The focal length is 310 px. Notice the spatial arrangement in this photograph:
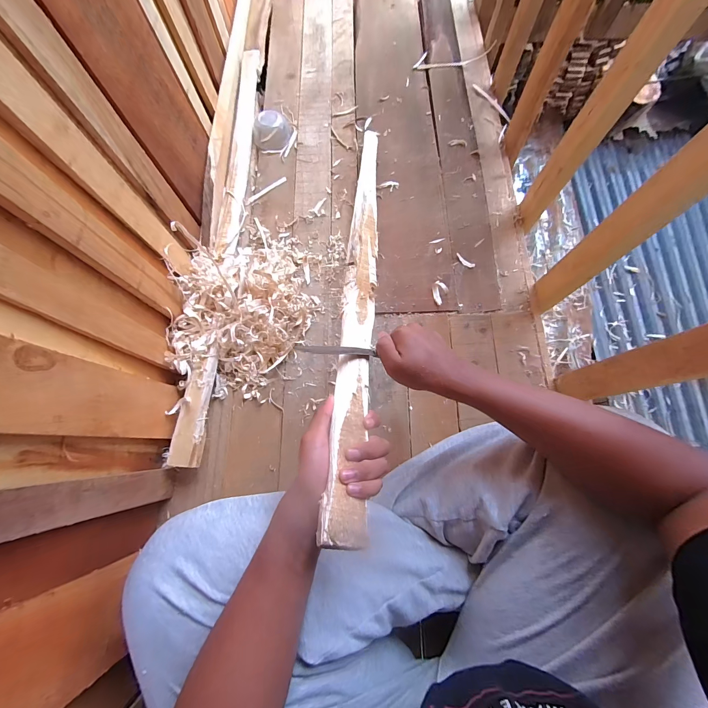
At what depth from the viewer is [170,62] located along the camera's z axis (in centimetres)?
57.7

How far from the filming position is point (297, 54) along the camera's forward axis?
845mm

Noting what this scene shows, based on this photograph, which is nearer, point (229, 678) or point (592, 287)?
point (229, 678)

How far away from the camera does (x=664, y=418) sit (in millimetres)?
1107

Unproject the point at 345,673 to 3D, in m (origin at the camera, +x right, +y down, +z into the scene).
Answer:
(-0.010, 0.351, 0.337)

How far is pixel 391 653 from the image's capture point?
395 mm

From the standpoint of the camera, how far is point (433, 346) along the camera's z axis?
15.56 inches

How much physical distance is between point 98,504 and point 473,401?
1.612ft

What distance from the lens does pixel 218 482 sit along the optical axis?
529mm

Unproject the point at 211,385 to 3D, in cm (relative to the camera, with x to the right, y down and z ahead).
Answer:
(-25.6, 5.7, 55.0)

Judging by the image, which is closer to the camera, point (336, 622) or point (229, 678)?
point (229, 678)

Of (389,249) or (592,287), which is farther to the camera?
(592,287)

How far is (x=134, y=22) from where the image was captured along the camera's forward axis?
19.11 inches

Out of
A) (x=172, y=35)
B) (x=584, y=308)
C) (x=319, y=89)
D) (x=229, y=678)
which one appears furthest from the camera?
(x=584, y=308)

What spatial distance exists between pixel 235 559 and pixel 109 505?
21.6cm

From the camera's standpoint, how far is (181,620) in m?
0.303

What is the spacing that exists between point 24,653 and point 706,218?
2058 millimetres

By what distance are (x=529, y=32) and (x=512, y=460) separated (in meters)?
0.932

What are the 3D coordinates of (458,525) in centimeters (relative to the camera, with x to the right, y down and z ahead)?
(13.5, 22.1, 39.4)

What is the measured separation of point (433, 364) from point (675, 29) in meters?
0.486

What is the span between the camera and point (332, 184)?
0.714 metres

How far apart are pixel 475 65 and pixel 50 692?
1381 millimetres

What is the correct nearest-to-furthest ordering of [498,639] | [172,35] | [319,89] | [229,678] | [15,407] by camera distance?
[229,678]
[15,407]
[498,639]
[172,35]
[319,89]
